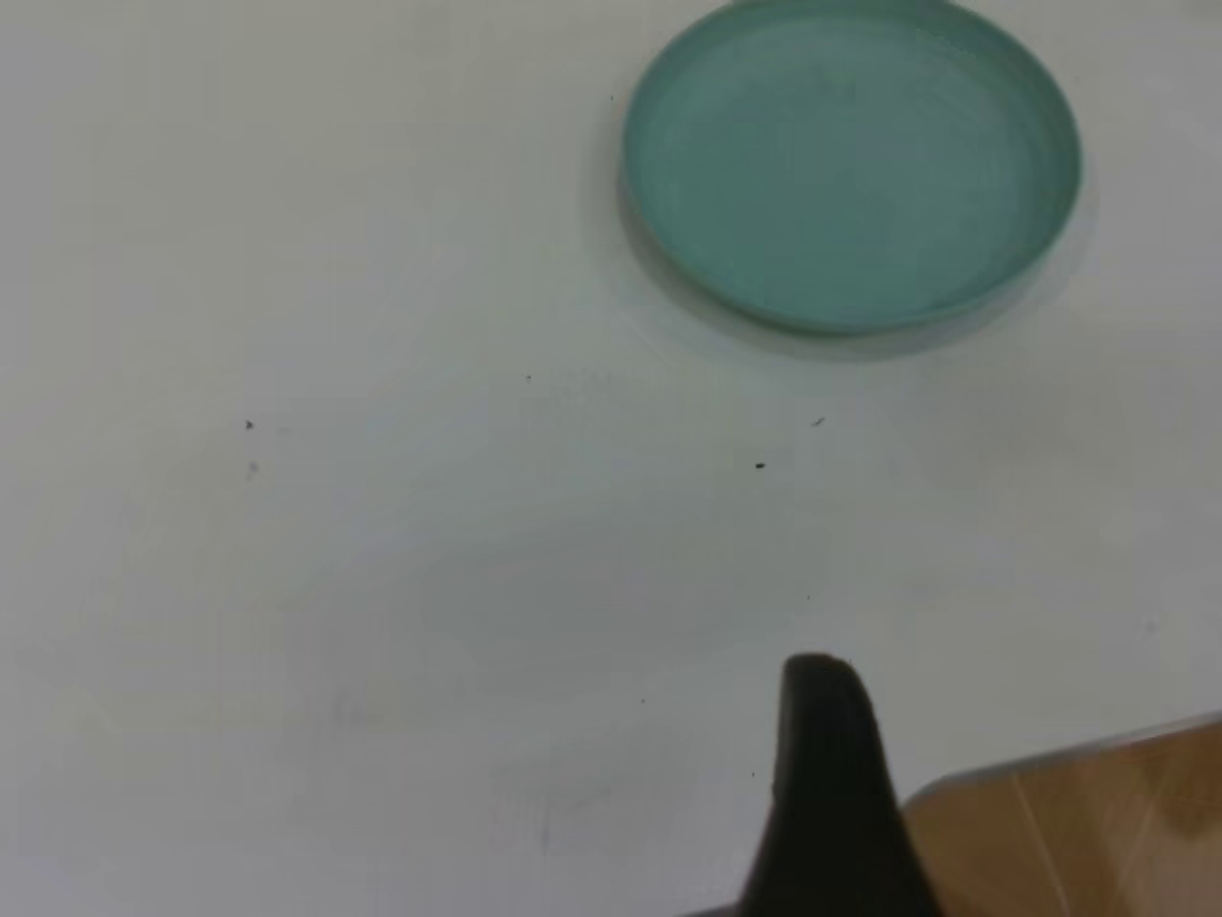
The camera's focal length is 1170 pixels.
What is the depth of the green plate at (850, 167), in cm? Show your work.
Actual size ≈ 19.8 cm
Edge pixels: (625, 166), (1079, 166)
Apparent size = 1079 - 625 = 454 px
Distance = focal length · actual size / apparent size = 1170 · 19.8 / 454 = 51.0 cm
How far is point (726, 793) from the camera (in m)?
0.41
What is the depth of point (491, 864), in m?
0.41
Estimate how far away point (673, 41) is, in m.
0.56
